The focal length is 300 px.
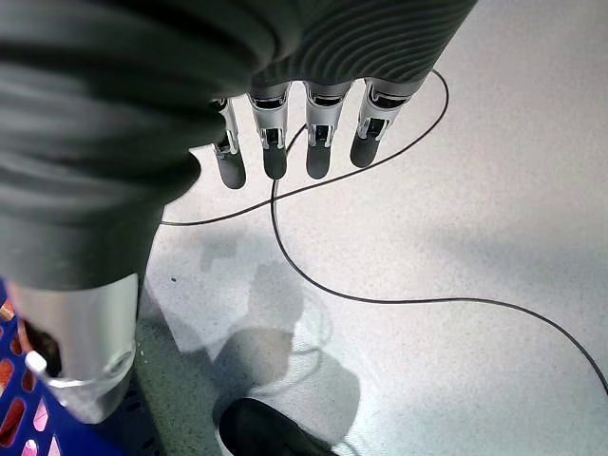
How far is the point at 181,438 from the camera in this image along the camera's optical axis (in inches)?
15.81

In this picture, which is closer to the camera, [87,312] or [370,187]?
[87,312]

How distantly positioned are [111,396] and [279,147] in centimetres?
13.0

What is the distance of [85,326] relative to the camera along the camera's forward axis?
0.214ft

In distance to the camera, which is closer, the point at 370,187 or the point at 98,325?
the point at 98,325

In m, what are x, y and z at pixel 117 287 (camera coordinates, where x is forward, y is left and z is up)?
(0.065, 0.037, -0.010)

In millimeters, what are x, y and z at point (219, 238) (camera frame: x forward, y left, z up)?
(500, 115, 4)

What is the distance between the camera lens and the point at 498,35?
72.2cm

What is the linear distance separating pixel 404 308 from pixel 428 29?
0.45 metres

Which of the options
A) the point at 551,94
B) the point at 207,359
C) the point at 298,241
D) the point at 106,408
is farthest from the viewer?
the point at 551,94

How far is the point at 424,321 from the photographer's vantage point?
464 mm

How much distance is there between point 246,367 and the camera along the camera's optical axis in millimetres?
433

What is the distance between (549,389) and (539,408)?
33 mm

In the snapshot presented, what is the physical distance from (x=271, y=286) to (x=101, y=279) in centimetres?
41.9

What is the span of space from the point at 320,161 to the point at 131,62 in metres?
0.16

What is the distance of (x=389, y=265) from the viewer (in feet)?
1.62

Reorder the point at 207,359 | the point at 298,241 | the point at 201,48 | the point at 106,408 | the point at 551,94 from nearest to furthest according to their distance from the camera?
the point at 201,48
the point at 106,408
the point at 207,359
the point at 298,241
the point at 551,94

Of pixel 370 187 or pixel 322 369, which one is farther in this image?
pixel 370 187

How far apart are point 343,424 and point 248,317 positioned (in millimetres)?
198

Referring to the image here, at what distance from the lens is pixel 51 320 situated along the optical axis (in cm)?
6.2

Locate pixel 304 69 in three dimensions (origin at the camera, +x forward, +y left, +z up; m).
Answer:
(0.083, -0.004, 0.048)

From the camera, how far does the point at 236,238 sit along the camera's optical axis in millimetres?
502

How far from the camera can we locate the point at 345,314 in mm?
464
